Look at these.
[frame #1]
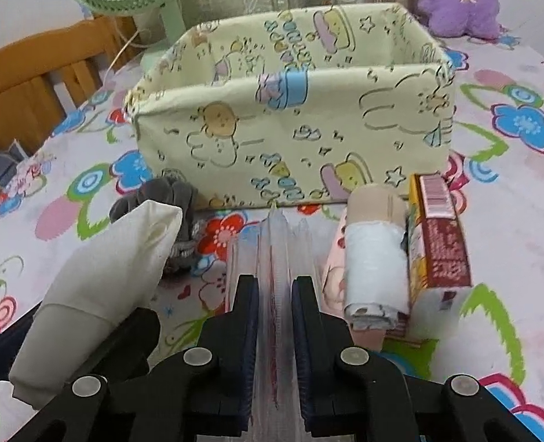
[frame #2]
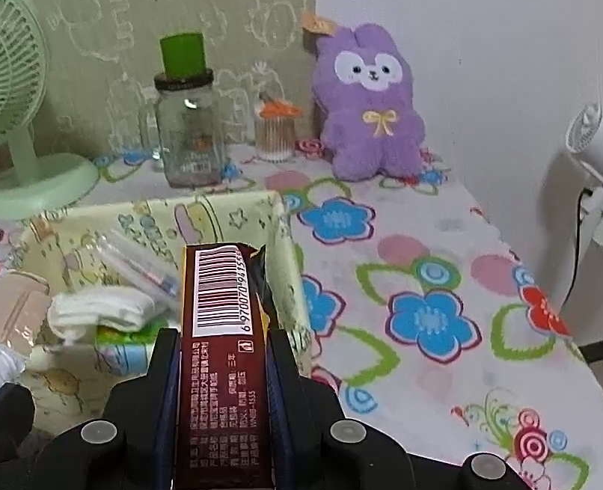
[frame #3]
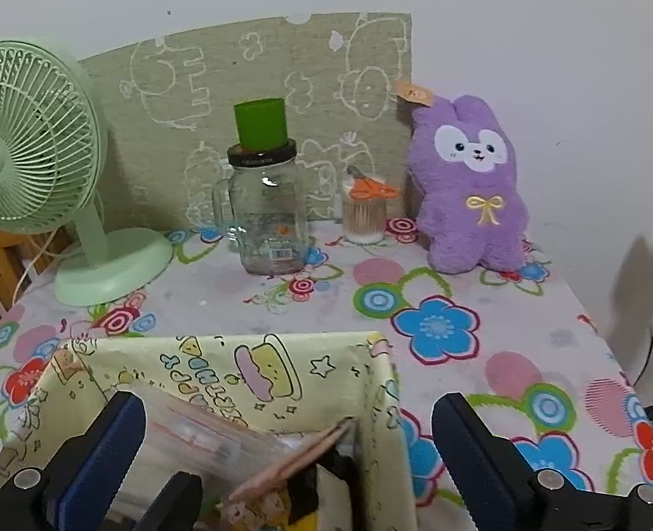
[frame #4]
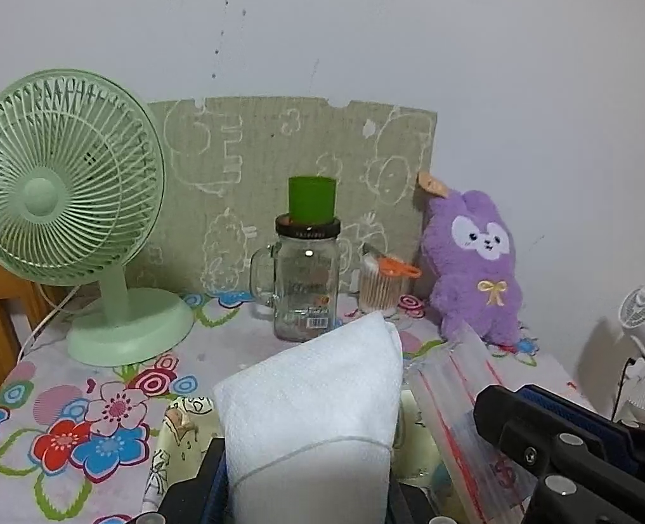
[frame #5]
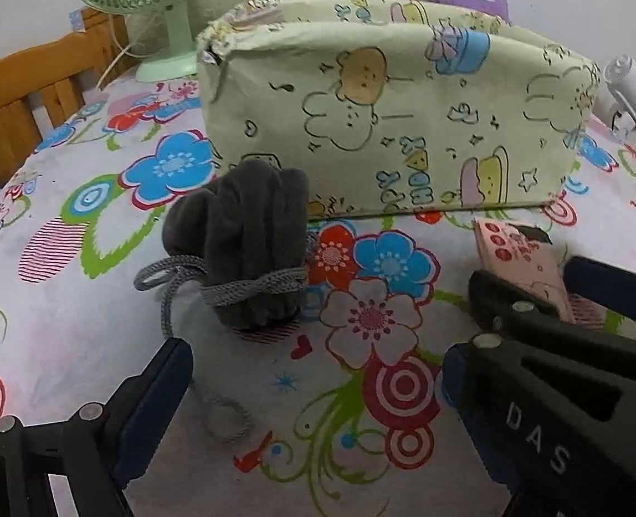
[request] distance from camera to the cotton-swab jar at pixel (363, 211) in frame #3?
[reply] 45.7 cm.
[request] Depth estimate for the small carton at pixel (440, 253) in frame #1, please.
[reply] 13.8 cm.
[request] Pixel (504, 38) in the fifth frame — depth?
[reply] 10.3 cm.
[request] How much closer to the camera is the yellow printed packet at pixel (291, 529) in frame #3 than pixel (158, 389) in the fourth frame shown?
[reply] 21.5 cm.
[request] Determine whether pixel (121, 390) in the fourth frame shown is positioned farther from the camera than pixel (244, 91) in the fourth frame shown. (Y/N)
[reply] N.
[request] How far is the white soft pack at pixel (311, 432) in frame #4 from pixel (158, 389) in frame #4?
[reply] 32.3 cm.
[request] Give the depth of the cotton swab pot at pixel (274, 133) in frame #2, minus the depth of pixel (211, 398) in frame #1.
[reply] 52.5 cm.
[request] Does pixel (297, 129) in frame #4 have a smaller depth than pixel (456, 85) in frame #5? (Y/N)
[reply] N.
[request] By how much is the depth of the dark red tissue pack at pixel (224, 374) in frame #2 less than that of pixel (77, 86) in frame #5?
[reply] 39.8 cm.
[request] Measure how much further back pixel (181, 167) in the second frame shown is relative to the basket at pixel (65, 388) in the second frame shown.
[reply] 31.6 cm.
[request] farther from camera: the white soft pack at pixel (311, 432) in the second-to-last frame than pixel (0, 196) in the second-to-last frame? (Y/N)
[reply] N.
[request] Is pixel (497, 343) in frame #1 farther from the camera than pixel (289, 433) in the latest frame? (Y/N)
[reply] Y.
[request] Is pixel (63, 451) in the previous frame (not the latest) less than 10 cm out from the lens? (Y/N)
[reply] N.
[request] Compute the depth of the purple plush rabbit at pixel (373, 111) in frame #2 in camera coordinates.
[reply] 54.5 cm.
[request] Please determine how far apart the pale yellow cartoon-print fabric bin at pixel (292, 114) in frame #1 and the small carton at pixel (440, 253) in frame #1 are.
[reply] 10.7 cm.
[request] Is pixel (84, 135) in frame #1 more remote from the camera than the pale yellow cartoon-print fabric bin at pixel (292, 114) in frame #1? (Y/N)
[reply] Y.
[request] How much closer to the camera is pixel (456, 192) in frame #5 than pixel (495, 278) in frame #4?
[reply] 30.3 cm.
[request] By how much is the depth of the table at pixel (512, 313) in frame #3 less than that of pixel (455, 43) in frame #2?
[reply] 27.8 cm.
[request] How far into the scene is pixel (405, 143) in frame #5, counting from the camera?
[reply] 13.8 cm.
